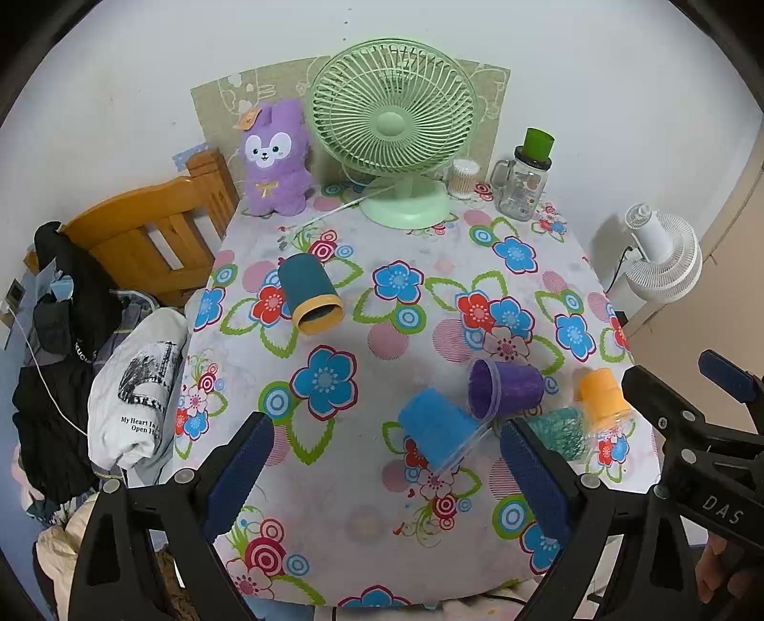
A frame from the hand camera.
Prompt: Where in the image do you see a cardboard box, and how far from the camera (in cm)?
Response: I can't find the cardboard box in this picture.

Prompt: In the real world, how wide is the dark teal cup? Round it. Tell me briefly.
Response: Best guess: 6 centimeters.

